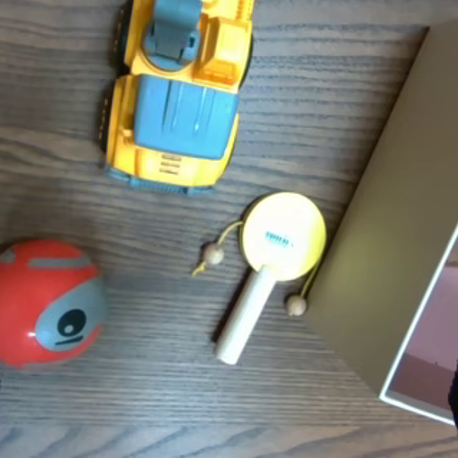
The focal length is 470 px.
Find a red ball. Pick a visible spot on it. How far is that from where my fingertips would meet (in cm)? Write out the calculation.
Where the fingertips would meet: pixel (223, 366), depth ≈ 9.5 cm
Red ball: pixel (42, 300), depth ≈ 19.2 cm
Forward = object depth − fingertip depth = 19.2 − 9.5 = 9.7 cm
Right of the fingertips ≈ -7.5 cm
Down from the fingertips ≈ 0.7 cm
Distance = √(forward² + right² + down²) = √(9.7² + (-7.5)² + 0.7²) = 12.3 cm
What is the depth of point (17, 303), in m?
0.19
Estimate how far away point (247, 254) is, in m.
0.26
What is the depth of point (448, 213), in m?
0.20
